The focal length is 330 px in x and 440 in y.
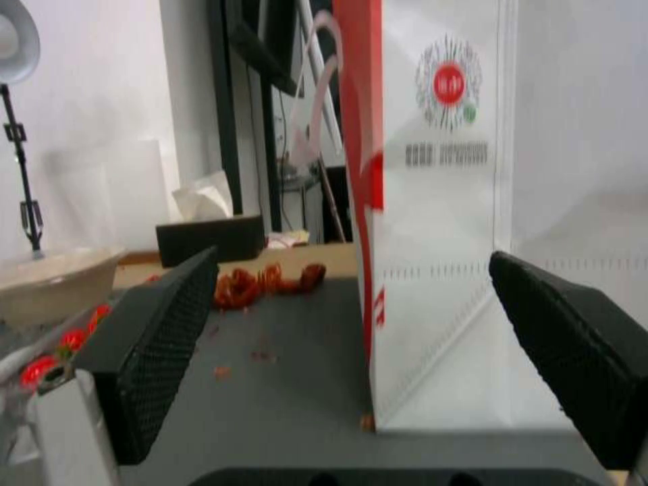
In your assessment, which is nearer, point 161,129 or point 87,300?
point 87,300

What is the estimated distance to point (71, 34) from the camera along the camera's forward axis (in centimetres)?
80.2

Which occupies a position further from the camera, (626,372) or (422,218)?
(422,218)

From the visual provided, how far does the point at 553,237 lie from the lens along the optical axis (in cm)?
20.8

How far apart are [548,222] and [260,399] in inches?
9.95

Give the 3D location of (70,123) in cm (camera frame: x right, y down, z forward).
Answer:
(-66.8, -23.7, 84.1)

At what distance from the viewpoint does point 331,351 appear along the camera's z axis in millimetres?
365

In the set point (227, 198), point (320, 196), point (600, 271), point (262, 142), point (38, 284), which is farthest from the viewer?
point (320, 196)

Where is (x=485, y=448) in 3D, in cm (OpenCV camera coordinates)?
(11.2, 10.7, 22.8)

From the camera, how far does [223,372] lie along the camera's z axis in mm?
351

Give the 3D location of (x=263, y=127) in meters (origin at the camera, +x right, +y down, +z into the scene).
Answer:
(-0.241, -0.339, 1.254)

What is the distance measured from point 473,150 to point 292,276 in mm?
480

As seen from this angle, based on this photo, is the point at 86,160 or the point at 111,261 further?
the point at 86,160

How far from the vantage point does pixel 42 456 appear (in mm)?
59

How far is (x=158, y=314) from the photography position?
0.085m

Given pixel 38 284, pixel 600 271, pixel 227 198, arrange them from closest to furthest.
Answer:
pixel 600 271
pixel 38 284
pixel 227 198

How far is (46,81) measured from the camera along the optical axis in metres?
0.827

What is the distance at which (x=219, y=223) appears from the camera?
0.743 m

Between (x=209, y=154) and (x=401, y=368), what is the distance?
3.025 feet

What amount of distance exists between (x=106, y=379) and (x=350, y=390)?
0.253 meters

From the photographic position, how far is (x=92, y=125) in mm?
836

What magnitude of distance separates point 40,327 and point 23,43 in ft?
1.309

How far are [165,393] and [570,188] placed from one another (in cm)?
23.3
